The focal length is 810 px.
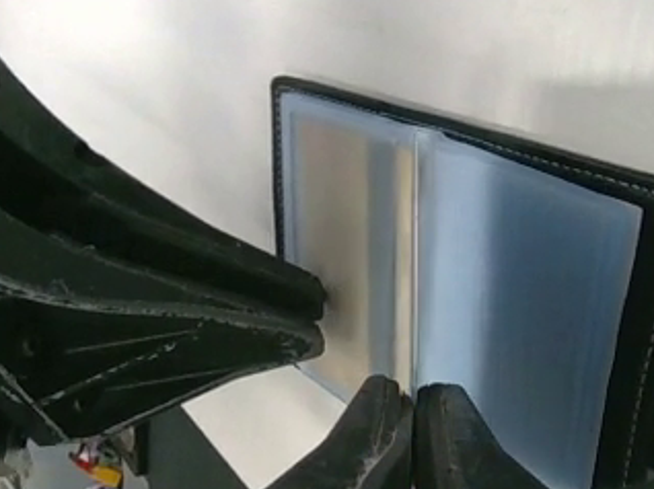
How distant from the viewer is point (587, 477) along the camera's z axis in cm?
17.8

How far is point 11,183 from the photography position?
223mm

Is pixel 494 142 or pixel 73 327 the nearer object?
pixel 494 142

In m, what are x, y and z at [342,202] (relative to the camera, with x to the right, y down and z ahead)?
(0.005, -0.012, 0.246)

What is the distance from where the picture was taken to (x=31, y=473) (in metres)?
0.889

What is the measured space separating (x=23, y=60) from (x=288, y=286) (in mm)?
394

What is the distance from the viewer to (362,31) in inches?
9.24

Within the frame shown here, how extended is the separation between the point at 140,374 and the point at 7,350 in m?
0.039

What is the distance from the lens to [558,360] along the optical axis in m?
0.180

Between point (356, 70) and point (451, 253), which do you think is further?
point (356, 70)

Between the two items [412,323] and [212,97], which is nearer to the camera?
[412,323]

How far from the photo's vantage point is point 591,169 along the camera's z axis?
0.167 m

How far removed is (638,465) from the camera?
16.6 centimetres

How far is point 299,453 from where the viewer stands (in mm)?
319

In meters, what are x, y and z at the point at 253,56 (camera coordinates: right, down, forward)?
(-0.025, -0.066, 0.294)

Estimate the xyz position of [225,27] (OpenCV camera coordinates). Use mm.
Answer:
(-36, -80, 309)

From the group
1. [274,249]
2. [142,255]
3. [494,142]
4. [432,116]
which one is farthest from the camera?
[274,249]

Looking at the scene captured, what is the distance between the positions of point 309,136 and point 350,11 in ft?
0.131

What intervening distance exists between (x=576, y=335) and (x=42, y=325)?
0.463ft

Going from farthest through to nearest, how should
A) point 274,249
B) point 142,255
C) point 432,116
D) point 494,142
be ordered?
1. point 274,249
2. point 142,255
3. point 432,116
4. point 494,142

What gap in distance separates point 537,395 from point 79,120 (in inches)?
14.51

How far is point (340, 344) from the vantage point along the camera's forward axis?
0.262 metres

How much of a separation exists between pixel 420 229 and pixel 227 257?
0.060 metres
